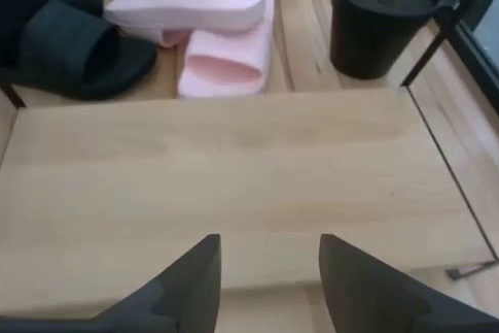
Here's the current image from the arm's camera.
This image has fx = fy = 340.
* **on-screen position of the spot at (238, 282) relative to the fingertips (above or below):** below
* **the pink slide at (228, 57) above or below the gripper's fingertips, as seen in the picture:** above
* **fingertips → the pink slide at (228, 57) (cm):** 31
